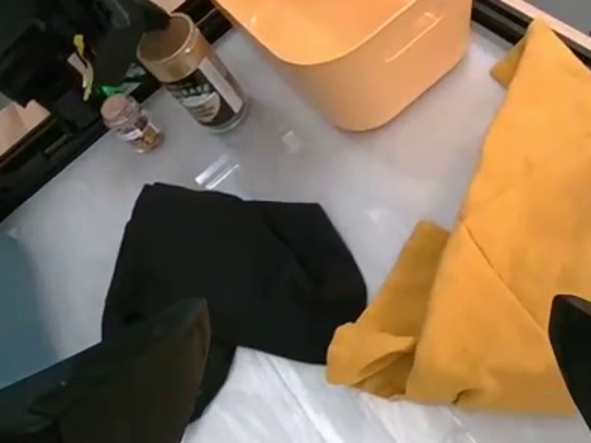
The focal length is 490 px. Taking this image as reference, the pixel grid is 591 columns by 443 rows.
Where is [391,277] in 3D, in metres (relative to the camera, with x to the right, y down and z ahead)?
(0.077, 0.044, 0.382)

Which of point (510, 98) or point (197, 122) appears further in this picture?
point (197, 122)

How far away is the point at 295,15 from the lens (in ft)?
1.830

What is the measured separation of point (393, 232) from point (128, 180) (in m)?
0.305

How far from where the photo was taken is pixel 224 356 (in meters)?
0.402

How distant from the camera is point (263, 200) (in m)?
0.468

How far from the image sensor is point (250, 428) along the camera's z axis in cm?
37.9

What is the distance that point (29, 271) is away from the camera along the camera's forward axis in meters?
0.541

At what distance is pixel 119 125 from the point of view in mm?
518

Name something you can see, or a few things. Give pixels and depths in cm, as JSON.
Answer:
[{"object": "smaller jar", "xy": [134, 123], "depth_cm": 52.3}]

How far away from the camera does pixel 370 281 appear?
39.2cm

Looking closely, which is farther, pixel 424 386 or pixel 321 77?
pixel 321 77

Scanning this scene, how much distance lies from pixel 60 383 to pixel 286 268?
0.336 metres

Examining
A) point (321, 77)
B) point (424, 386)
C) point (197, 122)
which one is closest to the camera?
point (424, 386)

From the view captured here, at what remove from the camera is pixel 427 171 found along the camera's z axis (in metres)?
0.414

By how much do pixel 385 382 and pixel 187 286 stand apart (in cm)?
17.6

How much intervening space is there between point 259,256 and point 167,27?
0.718 ft

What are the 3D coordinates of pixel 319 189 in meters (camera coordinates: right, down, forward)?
(0.023, -0.029, 0.449)
